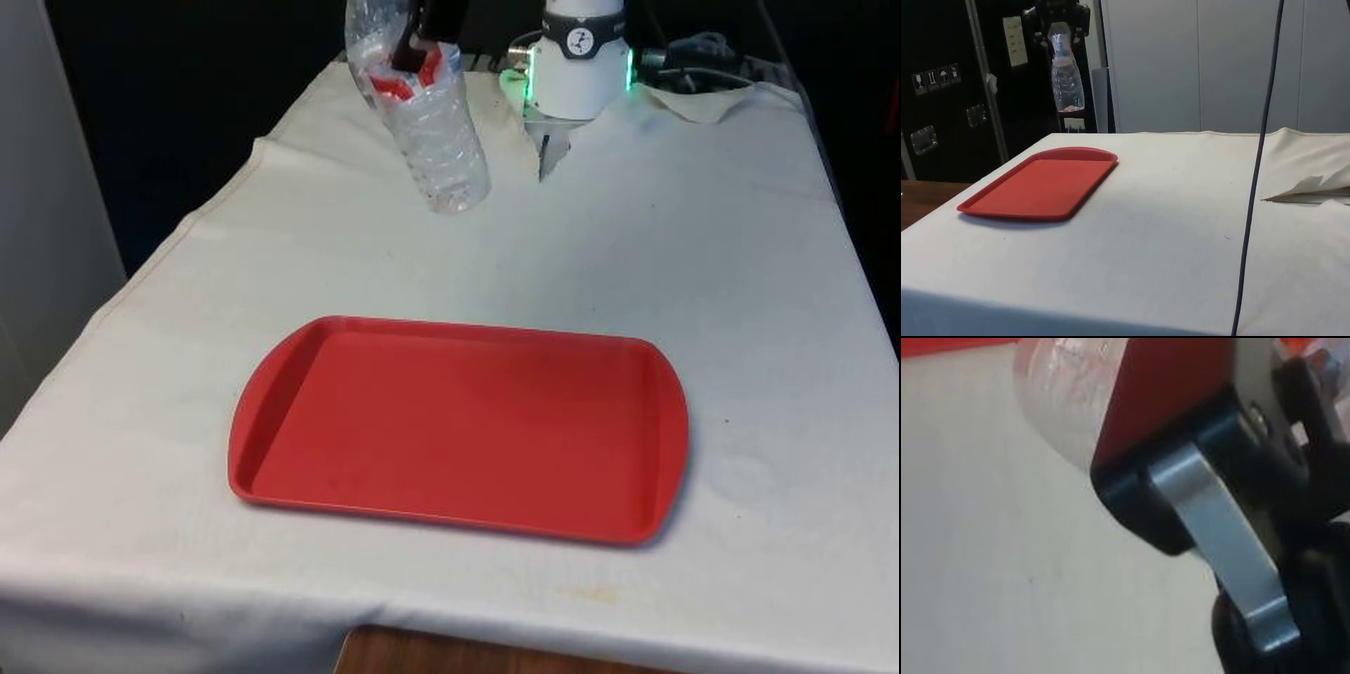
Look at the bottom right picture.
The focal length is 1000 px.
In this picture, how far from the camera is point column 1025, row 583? 59.8 centimetres, roughly.
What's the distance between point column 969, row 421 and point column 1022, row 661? Estimated: 16.1 centimetres.
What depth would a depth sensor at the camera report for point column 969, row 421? About 54.7 centimetres from the camera.
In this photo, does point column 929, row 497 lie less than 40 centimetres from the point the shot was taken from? nope
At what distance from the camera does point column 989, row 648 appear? Close to 61.3 centimetres.
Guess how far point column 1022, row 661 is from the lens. Roughly 62.2 centimetres from the viewpoint.
